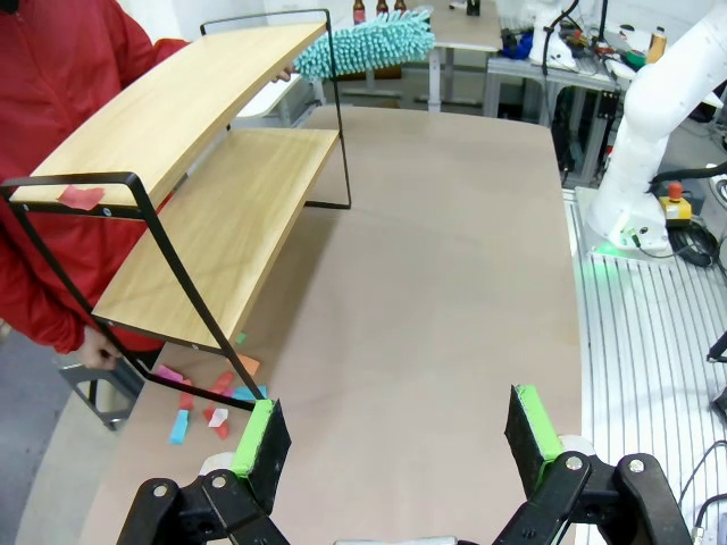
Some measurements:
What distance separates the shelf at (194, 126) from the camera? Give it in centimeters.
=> 29.7 cm
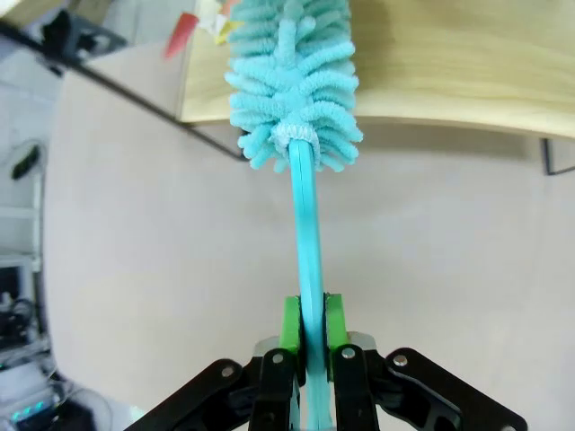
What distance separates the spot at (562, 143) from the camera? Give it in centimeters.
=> 32.3 cm
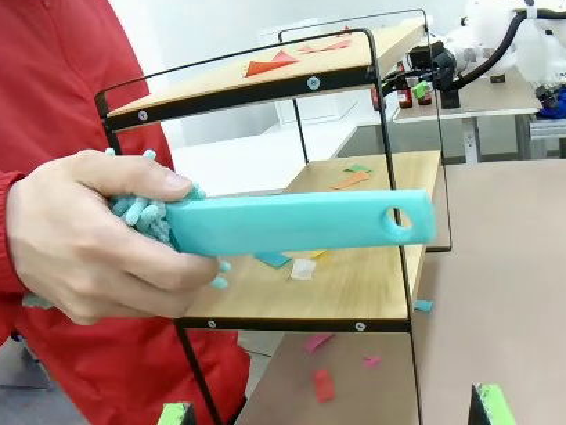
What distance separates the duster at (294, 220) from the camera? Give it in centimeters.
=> 23.3 cm
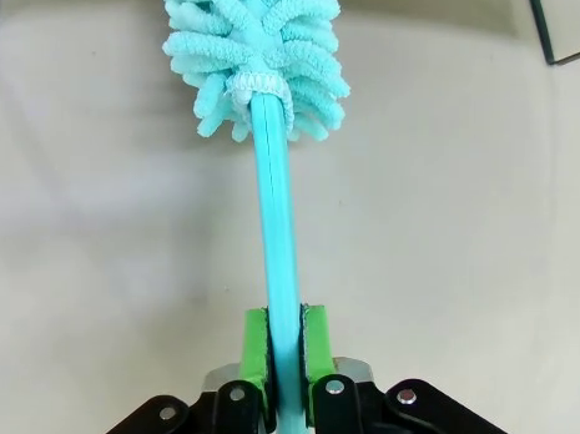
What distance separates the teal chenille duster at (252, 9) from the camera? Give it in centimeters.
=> 13.2 cm
